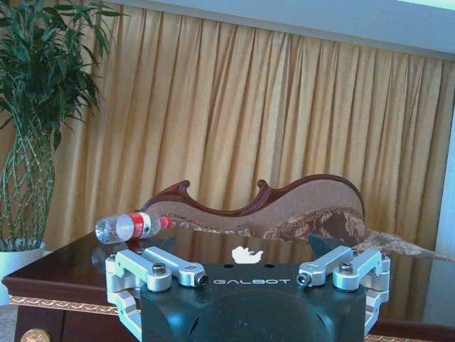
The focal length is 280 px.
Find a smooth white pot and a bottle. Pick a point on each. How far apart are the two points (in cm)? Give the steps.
Smooth white pot: pixel (11, 260), depth ≈ 171.3 cm
Bottle: pixel (135, 226), depth ≈ 65.4 cm
Difference in the image plane ≈ 119.5 cm
Depth difference = 171.3 - 65.4 = 105.9 cm
Total distance = sqrt(difference in the image plane^2 + depth difference^2) = sqrt(119.5^2 + 105.9^2) = 159.7 cm
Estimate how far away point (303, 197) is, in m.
2.037
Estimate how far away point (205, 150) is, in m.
2.547
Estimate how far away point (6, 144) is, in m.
2.430
